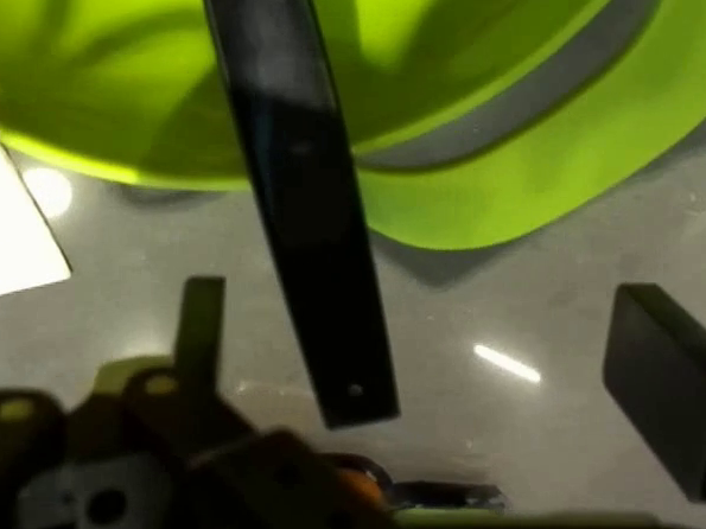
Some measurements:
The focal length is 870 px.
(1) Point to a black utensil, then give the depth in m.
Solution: (294, 128), 0.17 m
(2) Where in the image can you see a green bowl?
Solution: (455, 212)
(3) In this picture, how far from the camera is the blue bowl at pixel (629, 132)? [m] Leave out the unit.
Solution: No blue bowl visible
